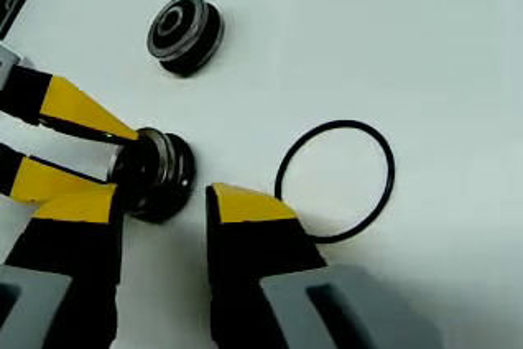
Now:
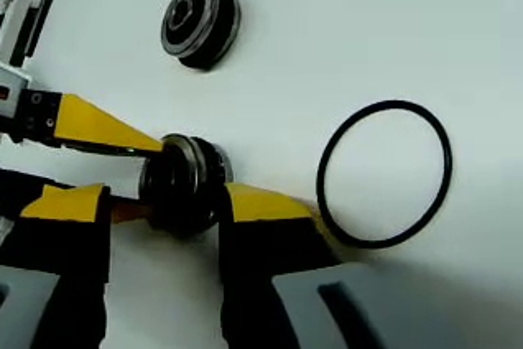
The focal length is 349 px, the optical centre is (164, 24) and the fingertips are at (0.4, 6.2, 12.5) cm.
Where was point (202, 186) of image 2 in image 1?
[169, 177]
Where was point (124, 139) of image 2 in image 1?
[104, 124]
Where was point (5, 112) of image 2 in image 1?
out of view
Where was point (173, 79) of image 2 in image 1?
[152, 79]
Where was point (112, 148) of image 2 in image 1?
[91, 132]
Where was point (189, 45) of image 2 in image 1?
[174, 51]
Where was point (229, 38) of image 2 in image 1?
[210, 51]
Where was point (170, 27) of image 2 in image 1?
[158, 32]
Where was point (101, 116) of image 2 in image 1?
[86, 100]
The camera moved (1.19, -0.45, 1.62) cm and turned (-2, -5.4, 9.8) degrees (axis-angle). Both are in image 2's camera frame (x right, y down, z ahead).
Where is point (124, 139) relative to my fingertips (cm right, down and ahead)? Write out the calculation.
Same point in image 1: (104, 124)
Lens distortion: small
With the camera's turn undone = (104, 124) rotated by (2, 5.4, -9.8) degrees = (154, 116)
Disparity in x = 154 - 124 = 30 px
Pixels from centre = 154 - 164 = -10 px
Depth = (focal length * move right - pixels from centre * move ahead) / disparity = (349 * 1.19 - (-10) * 1.62) / 30 = (415.31 - (-16.2)) / 30 = 431.51 / 30 = 14.4 cm
Right of the camera ~ -1.7 cm
Down from the camera ~ 4.9 cm
From the fingertips = (right, down, depth) - fingertips = (-1.7, 4.9, 14.4) - (0.4, 6.2, 12.5) = (-2.1, -1.3, 1.9) cm
Would closing now pinch that exact spot? no
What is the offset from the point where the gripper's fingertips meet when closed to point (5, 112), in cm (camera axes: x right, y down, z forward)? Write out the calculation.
Same point in image 1: out of view, so can't triangulate
Depth ~ 14.5 cm
Right of the camera ~ -7.3 cm
Down from the camera ~ 4.1 cm
From the fingertips = (right, down, depth) - fingertips = (-7.3, 4.1, 14.5) - (0.4, 6.2, 12.5) = (-7.7, -2.1, 2.0) cm
Would closing now pinch that exact spot? no
